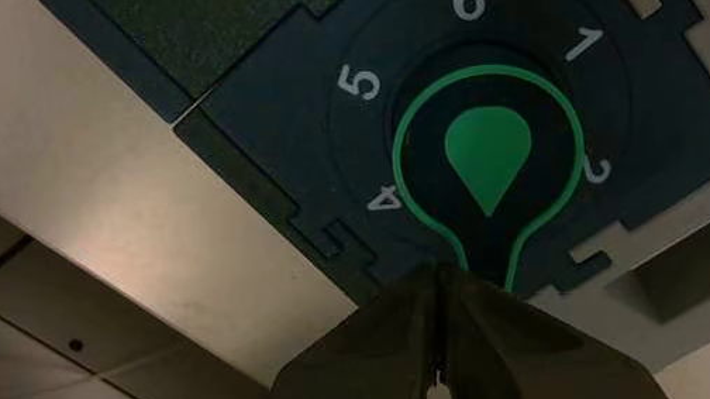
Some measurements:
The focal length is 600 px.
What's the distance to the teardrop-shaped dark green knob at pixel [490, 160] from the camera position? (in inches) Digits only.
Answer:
5.1
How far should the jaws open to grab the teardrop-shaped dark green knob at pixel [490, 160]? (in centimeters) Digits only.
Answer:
4.1
